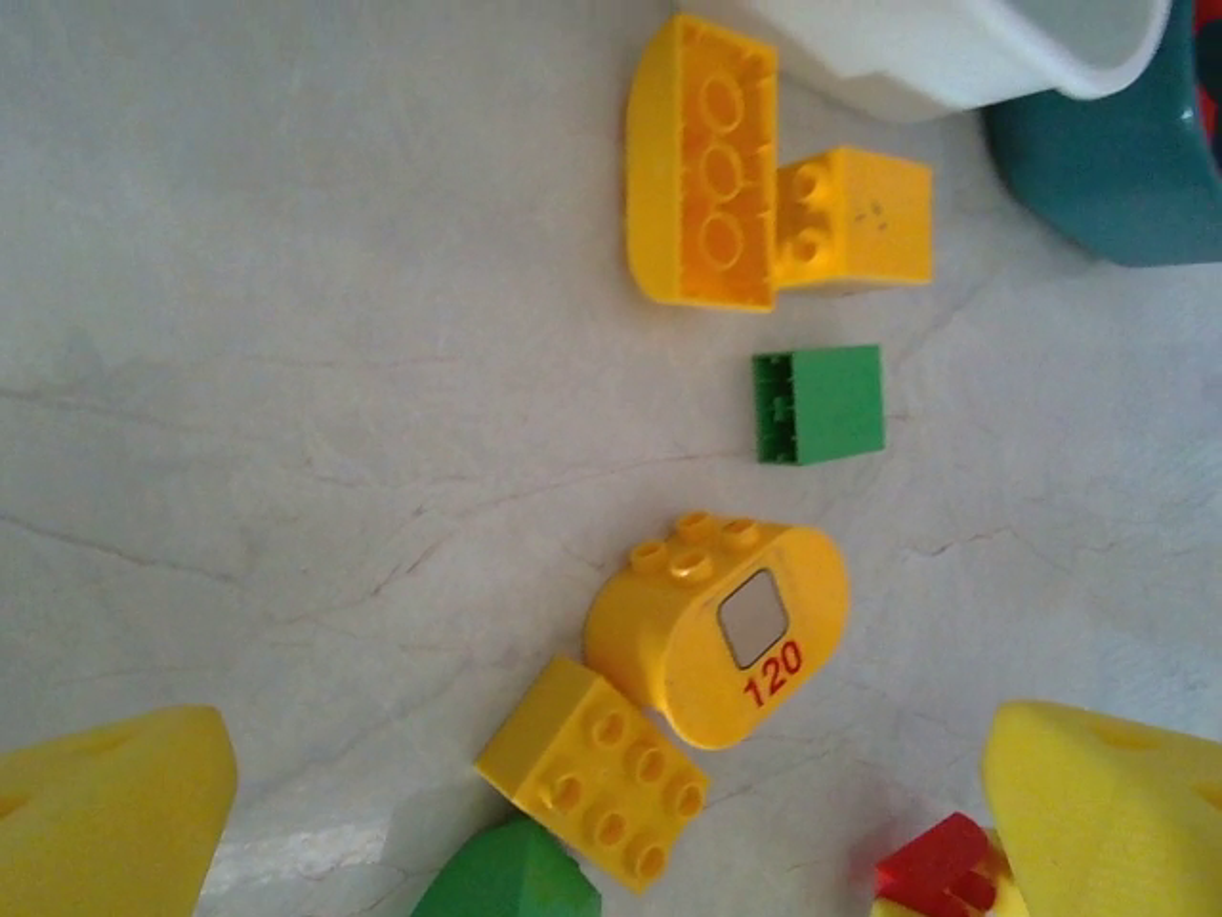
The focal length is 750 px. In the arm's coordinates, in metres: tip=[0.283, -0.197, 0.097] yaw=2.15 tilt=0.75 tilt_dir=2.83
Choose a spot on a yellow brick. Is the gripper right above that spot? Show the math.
Yellow brick: pixel (579, 759)
Going straight down, the gripper lands at: (382, 628)
Offset right in the picture: about 0.036 m
Offset up in the picture: about -0.029 m
Picture right, in the arm's axes = (cos(yaw), sin(yaw)) = (cos(2.15), sin(2.15)) = (-0.547, 0.837)
Picture up, in the arm's axes = (-sin(yaw), cos(yaw)) = (-0.837, -0.547)
Move = offset right * picture right + offset up * picture up = 0.036 * (-0.547, 0.837) + (-0.029) * (-0.837, -0.547) = (0.005, 0.046) m
Goal = tip + move = (0.283, -0.197) + (0.005, 0.046) = (0.288, -0.151) m
Distance to move = sqrt(0.005^2 + 0.046^2) = 0.046 m
Lined up (within 0.02 m)? 0.046 >= 0.02, so no
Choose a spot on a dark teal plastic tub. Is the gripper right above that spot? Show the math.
Dark teal plastic tub: pixel (1117, 170)
Going straight down, the gripper lands at: (382, 628)
Offset right in the picture: about 0.227 m
Offset up in the picture: about 0.128 m
Picture right, in the arm's axes = (cos(yaw), sin(yaw)) = (cos(2.15), sin(2.15)) = (-0.547, 0.837)
Picture up, in the arm's axes = (-sin(yaw), cos(yaw)) = (-0.837, -0.547)
Move = offset right * picture right + offset up * picture up = 0.227 * (-0.547, 0.837) + 0.128 * (-0.837, -0.547) = (-0.231, 0.120) m
Goal = tip + move = (0.283, -0.197) + (-0.231, 0.120) = (0.052, -0.077) m
Distance to move = sqrt((-0.231)^2 + 0.120^2) = 0.260 m
Lined up (within 0.02 m)? 0.260 >= 0.02, so no
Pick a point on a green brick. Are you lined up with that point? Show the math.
Green brick: pixel (816, 396)
Going straight down, the gripper lands at: (382, 628)
Offset right in the picture: about 0.114 m
Offset up in the picture: about 0.052 m
Picture right, in the arm's axes = (cos(yaw), sin(yaw)) = (cos(2.15), sin(2.15)) = (-0.547, 0.837)
Picture up, in the arm's axes = (-sin(yaw), cos(yaw)) = (-0.837, -0.547)
Move = offset right * picture right + offset up * picture up = 0.114 * (-0.547, 0.837) + 0.052 * (-0.837, -0.547) = (-0.106, 0.067) m
Goal = tip + move = (0.283, -0.197) + (-0.106, 0.067) = (0.177, -0.130) m
Distance to move = sqrt((-0.106)^2 + 0.067^2) = 0.125 m
Lined up (within 0.02 m)? 0.125 >= 0.02, so no
